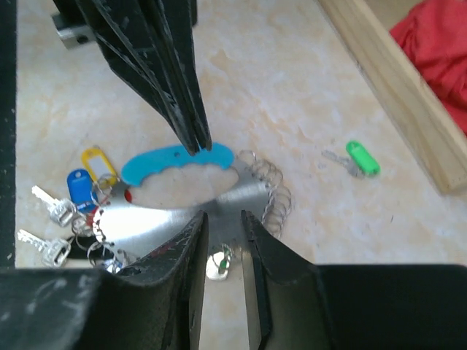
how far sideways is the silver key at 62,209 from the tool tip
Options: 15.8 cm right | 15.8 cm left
15.8 cm left
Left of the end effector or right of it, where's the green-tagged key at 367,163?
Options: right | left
right
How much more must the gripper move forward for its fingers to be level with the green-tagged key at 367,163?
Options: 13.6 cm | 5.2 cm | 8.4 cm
13.6 cm
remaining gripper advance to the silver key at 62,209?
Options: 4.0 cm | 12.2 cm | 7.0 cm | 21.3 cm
7.0 cm
